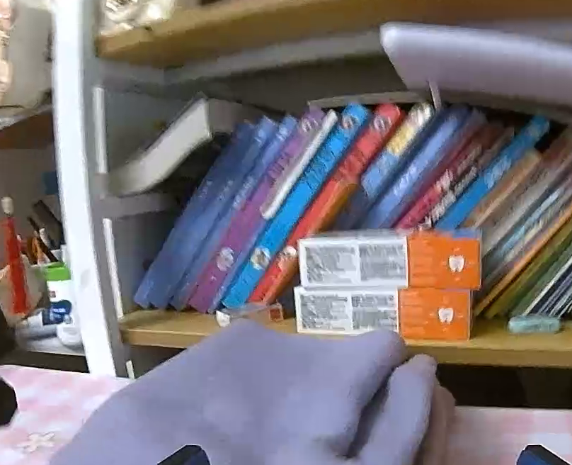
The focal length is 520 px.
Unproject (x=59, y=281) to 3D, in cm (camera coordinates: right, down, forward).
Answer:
(-27.5, 4.9, 59.7)

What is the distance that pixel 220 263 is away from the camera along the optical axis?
52.8cm

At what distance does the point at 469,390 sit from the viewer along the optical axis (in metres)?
0.395

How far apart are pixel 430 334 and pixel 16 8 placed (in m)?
0.538

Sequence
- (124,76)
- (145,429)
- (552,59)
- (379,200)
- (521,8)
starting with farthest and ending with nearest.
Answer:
(124,76), (379,200), (521,8), (552,59), (145,429)

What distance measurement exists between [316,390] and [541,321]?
8.35 inches

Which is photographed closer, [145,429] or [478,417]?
[145,429]

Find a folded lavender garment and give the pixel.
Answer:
(272,422)

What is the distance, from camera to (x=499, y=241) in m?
0.416

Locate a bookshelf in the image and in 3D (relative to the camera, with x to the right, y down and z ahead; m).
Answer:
[520, 344], at (0.175, 0.080, 0.361)

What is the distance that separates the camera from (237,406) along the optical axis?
0.274 metres

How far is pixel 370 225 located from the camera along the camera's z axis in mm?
466

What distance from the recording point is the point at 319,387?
0.285 metres

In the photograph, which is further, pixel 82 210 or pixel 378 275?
pixel 82 210

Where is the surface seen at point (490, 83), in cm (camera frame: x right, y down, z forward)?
(14.8, -11.6, 36.5)

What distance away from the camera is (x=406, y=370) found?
0.285 metres

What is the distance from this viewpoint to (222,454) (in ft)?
0.717

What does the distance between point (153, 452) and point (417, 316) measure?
9.49 inches

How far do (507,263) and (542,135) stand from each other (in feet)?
0.370
